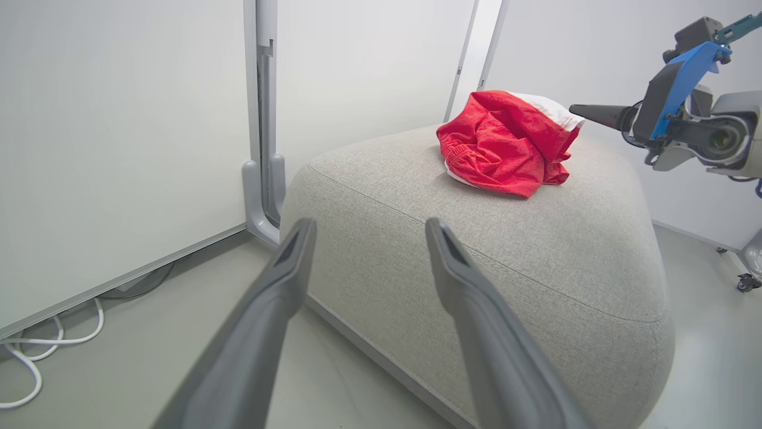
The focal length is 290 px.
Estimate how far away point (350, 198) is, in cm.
41.7
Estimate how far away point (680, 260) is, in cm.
102.9
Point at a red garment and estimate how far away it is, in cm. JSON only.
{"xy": [506, 139], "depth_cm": 41.3}
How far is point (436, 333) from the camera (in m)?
0.359
